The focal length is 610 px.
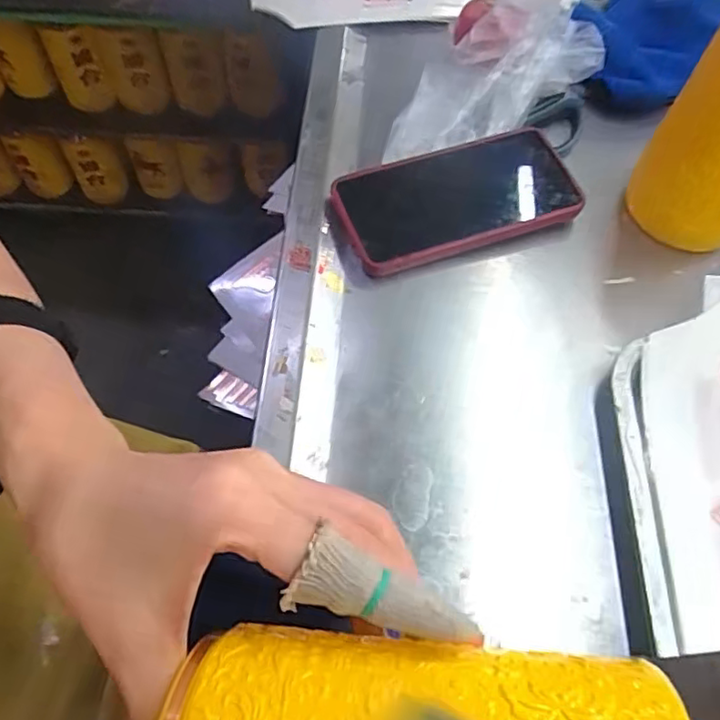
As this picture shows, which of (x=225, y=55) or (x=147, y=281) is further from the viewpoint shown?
(x=147, y=281)

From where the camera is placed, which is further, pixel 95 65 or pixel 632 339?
pixel 95 65

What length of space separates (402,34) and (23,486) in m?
0.49

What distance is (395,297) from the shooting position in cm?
40.7

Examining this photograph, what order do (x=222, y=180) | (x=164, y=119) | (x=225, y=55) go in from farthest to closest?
(x=222, y=180), (x=164, y=119), (x=225, y=55)

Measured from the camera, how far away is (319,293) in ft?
1.31

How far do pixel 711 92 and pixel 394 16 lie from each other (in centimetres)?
30.6

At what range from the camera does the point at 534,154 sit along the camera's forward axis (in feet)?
1.47

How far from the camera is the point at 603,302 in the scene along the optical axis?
0.41 meters

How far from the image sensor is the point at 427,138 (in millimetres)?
458

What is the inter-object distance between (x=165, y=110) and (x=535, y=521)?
0.96 metres

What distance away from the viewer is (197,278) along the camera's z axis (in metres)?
1.20

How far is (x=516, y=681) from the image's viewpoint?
0.609ft

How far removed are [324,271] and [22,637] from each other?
268 mm

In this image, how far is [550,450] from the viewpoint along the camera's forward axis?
0.36 m

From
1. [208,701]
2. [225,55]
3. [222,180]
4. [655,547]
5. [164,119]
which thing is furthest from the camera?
[222,180]

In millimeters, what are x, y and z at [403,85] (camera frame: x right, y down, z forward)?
(35, -218, 485)

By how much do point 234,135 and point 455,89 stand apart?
0.69 meters

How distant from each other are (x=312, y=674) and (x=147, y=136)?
1075mm

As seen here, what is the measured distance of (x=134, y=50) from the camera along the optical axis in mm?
933

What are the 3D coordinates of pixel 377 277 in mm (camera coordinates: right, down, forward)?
(11, -55, 409)

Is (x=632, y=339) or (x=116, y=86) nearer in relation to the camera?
(x=632, y=339)

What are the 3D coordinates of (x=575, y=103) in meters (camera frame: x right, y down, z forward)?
(0.175, -0.209, 0.499)
